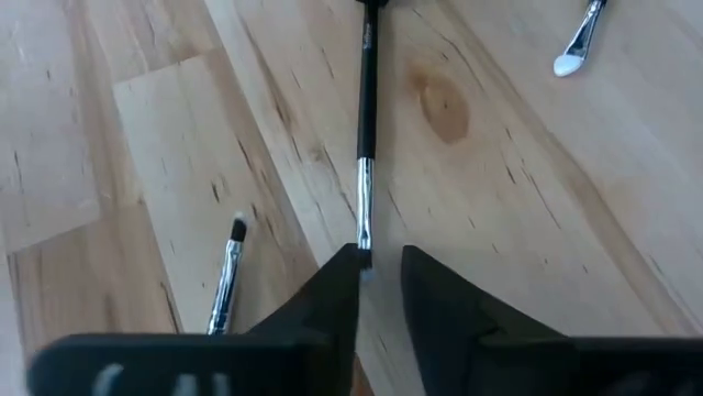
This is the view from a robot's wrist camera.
Q1. gripper cam: up or down to line up with the thin brush located at (218, 325)? Reply in plain English.
A1. Shift down, then it points at the thin brush located at (218, 325).

Q2. Can you see if the thin brush located at (218, 325) is left of the fingertips?
A2. yes

